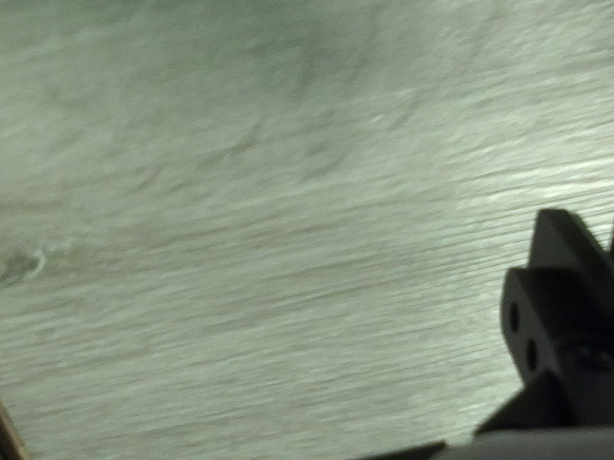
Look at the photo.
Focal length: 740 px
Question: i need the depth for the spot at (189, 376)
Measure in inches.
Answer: The camera is 9.5 in from the spot at (189, 376).

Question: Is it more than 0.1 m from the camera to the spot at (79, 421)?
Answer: Yep.

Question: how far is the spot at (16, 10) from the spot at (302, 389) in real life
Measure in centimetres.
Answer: I get 14.2 cm.

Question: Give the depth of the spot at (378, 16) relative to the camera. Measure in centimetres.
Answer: Roughly 20.4 cm.

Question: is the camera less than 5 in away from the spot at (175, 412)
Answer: Nope.

